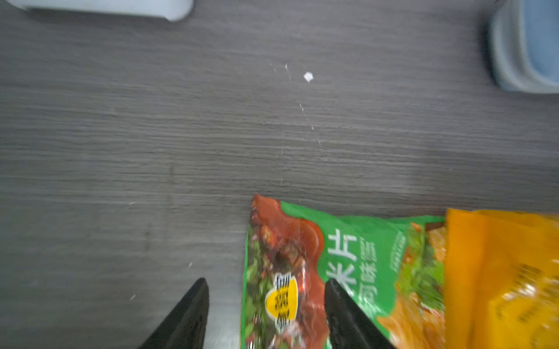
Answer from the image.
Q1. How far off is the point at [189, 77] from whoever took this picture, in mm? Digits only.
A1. 152

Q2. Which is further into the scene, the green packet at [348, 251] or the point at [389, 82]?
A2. point at [389, 82]

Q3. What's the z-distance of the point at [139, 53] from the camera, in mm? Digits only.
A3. 151

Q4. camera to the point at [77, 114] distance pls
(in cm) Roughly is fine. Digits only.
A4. 14

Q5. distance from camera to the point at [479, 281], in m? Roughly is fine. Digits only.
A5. 0.12

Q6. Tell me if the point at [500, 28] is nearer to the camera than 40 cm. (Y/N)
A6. Y

